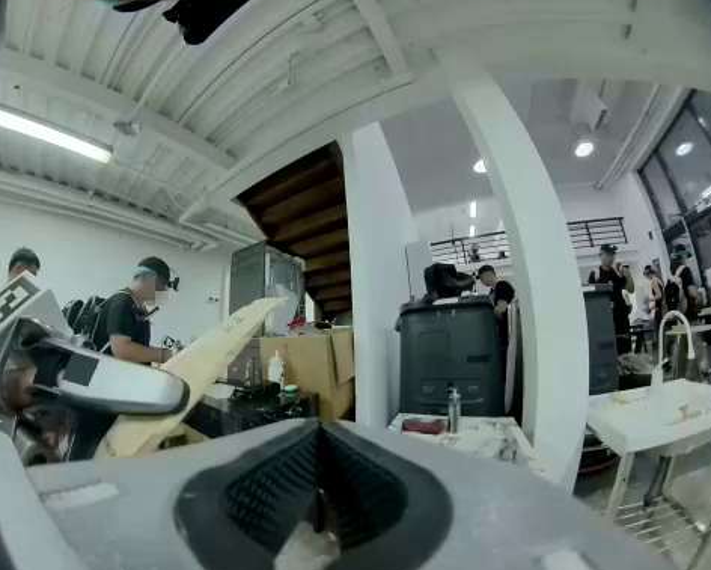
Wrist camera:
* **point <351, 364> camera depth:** 1.3 metres.
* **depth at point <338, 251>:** 2.9 metres.
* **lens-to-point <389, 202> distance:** 2.4 metres.
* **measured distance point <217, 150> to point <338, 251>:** 1.8 metres.
